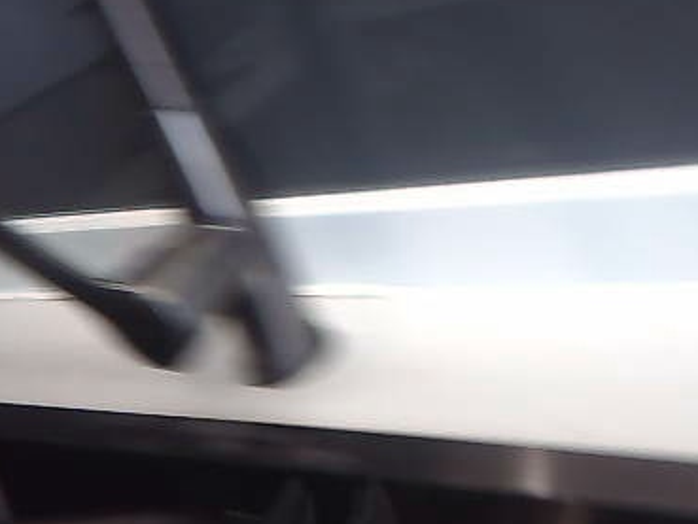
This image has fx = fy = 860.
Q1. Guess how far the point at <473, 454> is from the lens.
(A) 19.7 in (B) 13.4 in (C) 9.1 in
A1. (B) 13.4 in

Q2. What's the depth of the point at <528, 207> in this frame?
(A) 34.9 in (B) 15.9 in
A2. (B) 15.9 in

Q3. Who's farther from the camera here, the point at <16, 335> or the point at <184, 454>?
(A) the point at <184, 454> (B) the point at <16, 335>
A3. (B) the point at <16, 335>

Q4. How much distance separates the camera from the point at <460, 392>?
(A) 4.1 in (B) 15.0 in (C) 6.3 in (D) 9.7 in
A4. (B) 15.0 in

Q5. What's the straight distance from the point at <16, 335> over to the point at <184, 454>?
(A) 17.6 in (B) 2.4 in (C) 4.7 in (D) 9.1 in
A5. (D) 9.1 in

